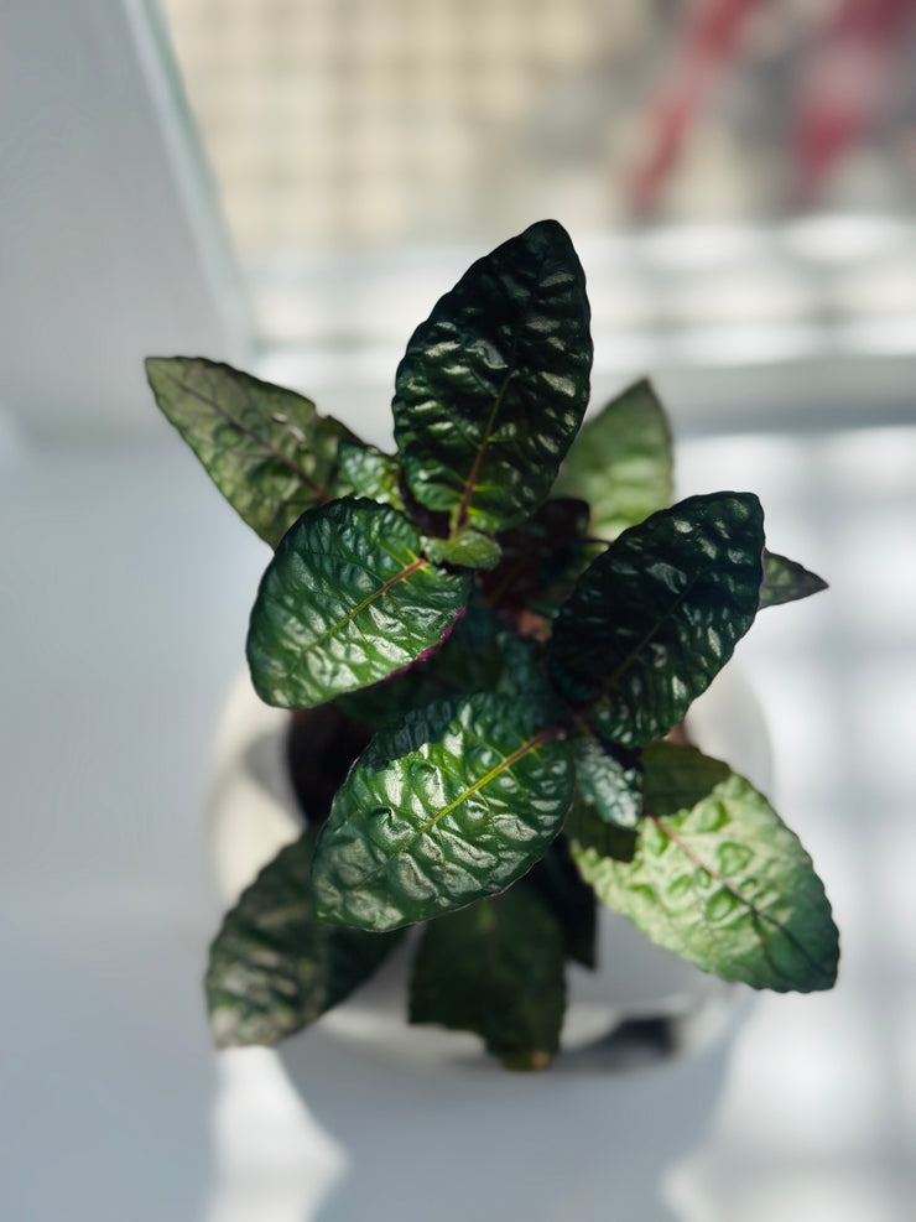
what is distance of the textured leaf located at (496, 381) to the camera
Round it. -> 0.35 m
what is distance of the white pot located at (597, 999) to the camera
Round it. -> 0.44 m
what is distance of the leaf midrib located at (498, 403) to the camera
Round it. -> 0.36 m
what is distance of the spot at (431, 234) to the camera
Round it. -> 0.56 m
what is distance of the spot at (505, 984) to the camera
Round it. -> 0.42 m
